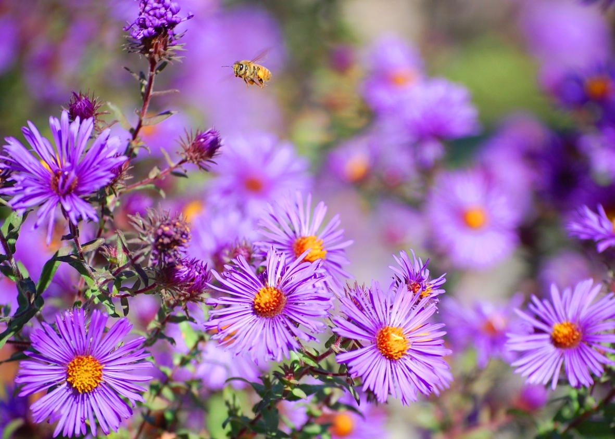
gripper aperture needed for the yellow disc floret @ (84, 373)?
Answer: roughly 1.0 cm
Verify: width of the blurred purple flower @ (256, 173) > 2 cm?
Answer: yes
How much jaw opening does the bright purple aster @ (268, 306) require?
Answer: That'd be about 3.5 cm.
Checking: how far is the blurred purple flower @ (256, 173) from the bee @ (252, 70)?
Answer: I get 8.3 cm.
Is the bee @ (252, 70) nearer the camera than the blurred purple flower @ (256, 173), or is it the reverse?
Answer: It's the bee.
